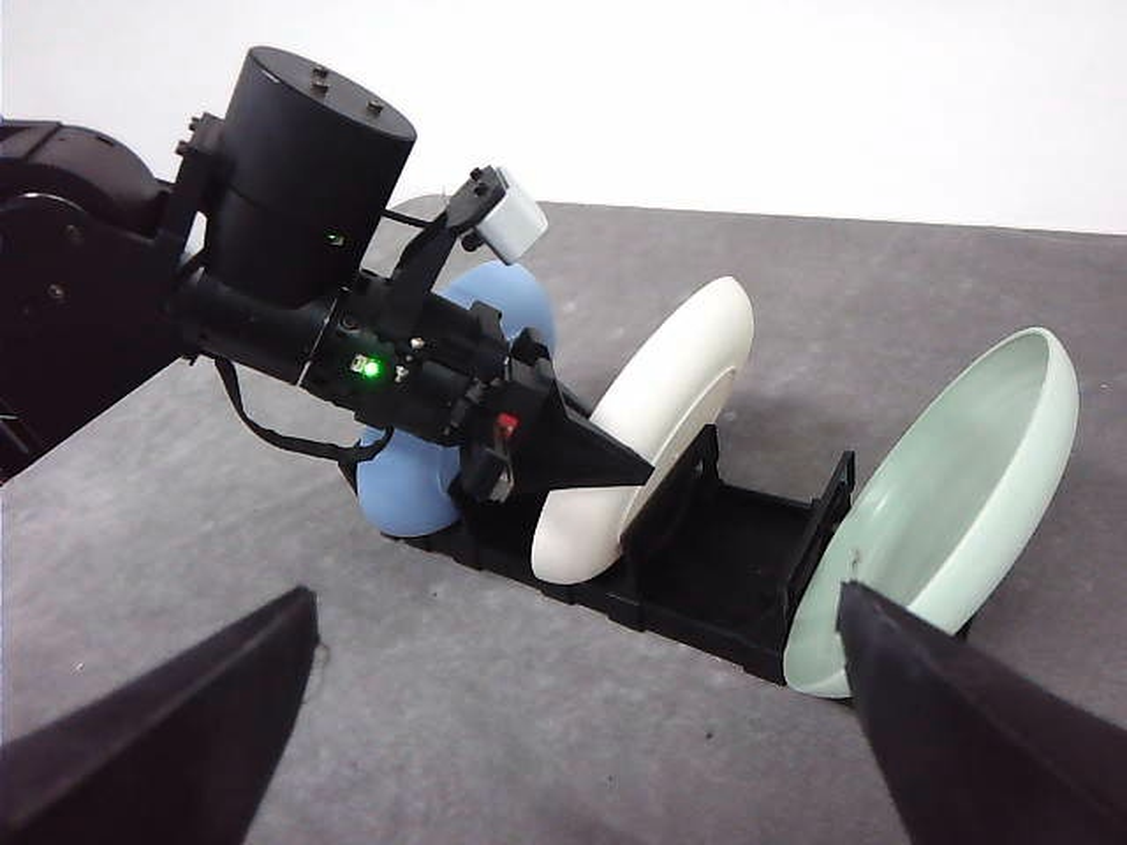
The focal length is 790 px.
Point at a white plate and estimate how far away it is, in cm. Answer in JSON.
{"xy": [671, 391], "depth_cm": 39.7}
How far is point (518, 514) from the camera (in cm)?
56.6
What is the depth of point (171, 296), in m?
0.322
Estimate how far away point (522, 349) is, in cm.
40.0
